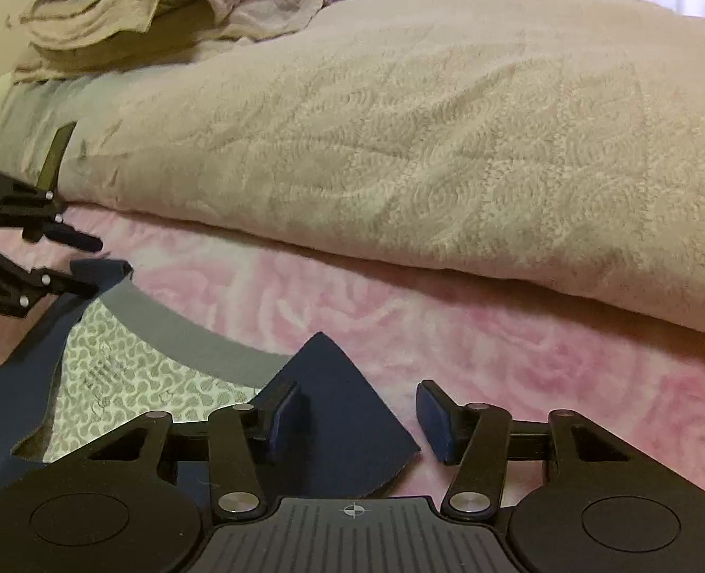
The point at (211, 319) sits 22 cm from the camera.
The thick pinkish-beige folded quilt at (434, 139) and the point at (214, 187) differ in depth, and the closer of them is the thick pinkish-beige folded quilt at (434, 139).
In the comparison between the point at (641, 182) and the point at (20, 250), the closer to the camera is the point at (641, 182).
